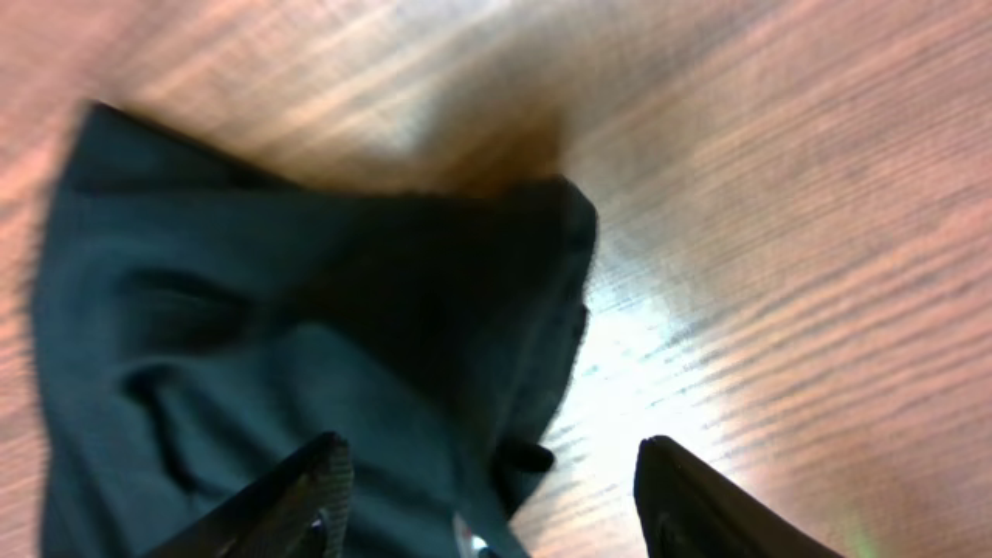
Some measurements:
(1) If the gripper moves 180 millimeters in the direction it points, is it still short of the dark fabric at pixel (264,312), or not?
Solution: Nope.
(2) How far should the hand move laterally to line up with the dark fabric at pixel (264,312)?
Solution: 8.5 centimeters to the left.
